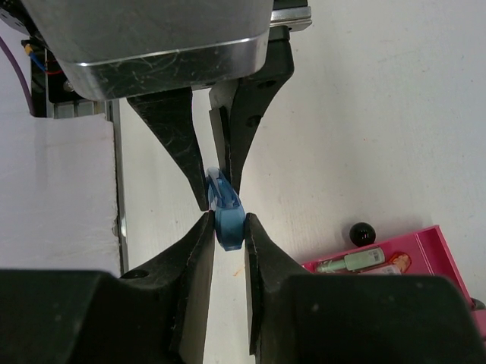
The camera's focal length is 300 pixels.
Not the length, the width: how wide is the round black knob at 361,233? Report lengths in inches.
Around 1.2 inches, I'd say.
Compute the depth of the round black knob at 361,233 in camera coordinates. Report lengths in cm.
35.6 centimeters, roughly.
